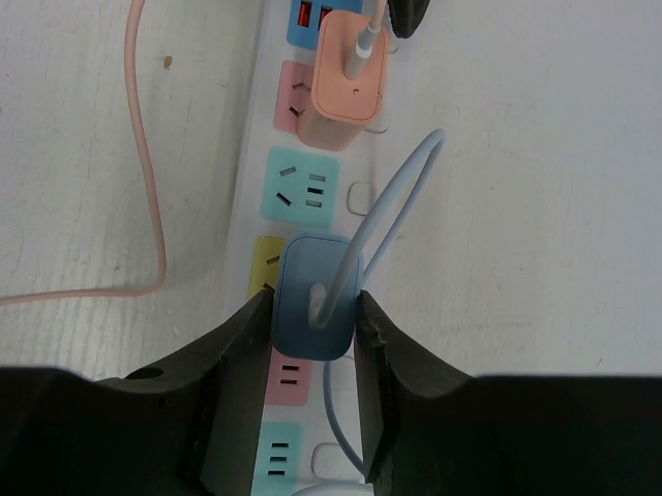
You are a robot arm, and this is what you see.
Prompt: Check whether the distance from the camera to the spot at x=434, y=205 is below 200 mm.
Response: No.

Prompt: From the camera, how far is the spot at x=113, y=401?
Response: 44 mm.

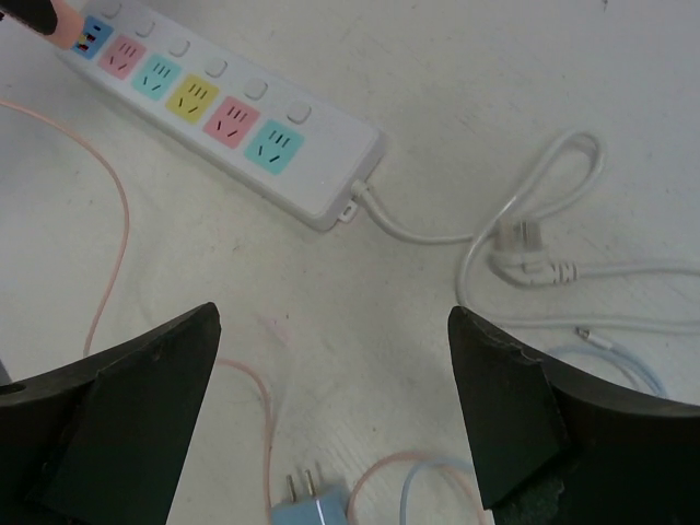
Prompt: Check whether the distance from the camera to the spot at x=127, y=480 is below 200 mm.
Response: Yes.

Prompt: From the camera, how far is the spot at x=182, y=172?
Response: 350 mm.

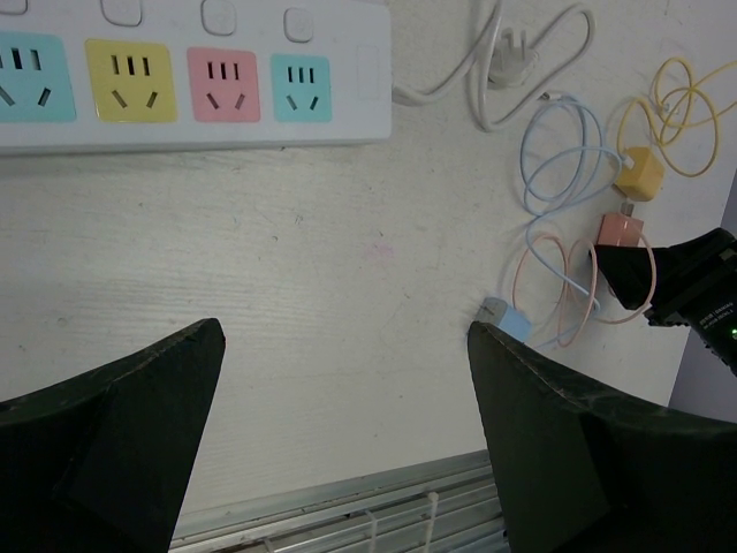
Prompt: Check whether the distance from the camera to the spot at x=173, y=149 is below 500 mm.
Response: Yes.

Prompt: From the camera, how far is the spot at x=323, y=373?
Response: 331 mm.

